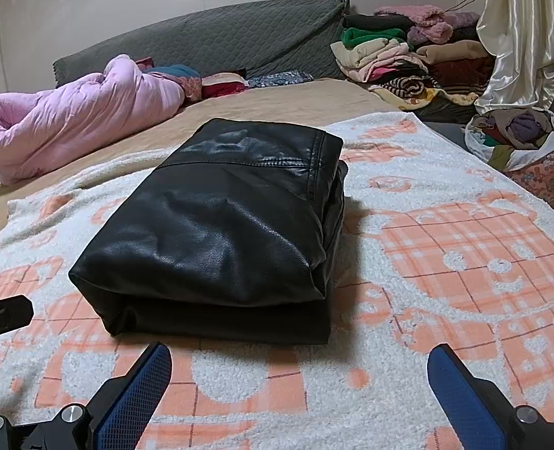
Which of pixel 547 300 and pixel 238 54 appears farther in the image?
pixel 238 54

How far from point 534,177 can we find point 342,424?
139.5 centimetres

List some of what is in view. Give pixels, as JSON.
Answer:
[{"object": "cream curtain", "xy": [519, 12]}]

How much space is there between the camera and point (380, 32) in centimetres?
141.7

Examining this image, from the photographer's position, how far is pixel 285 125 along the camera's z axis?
35.7cm

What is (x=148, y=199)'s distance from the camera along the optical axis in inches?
10.20

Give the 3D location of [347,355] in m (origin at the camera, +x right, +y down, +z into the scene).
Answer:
(0.049, 0.090, 0.202)

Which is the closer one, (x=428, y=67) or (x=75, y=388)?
(x=75, y=388)

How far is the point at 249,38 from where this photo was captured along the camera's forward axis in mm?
1786

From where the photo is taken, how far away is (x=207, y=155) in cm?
32.3

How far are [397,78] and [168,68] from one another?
114.2cm

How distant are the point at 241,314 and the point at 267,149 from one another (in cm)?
17.1

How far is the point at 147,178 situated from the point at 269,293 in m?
0.189

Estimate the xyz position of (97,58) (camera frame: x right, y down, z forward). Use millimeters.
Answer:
(-1276, -1213, 1765)

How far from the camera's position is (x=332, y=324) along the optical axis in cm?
22.8

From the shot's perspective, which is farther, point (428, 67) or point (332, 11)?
point (332, 11)

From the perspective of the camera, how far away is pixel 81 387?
199mm

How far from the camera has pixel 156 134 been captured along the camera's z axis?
1003mm
